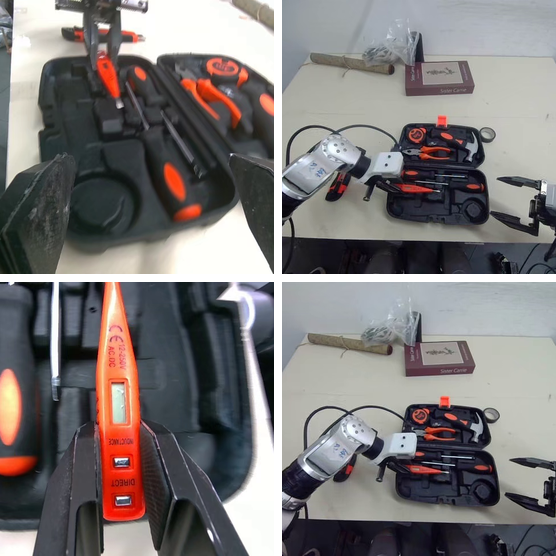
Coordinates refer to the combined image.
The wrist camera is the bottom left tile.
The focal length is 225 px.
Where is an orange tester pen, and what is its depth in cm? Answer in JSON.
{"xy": [118, 413], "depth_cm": 9.1}
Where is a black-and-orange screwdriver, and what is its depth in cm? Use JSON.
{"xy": [9, 396], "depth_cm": 10.2}
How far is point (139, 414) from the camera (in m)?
0.093
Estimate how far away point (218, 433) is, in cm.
12.5
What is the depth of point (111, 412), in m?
0.091
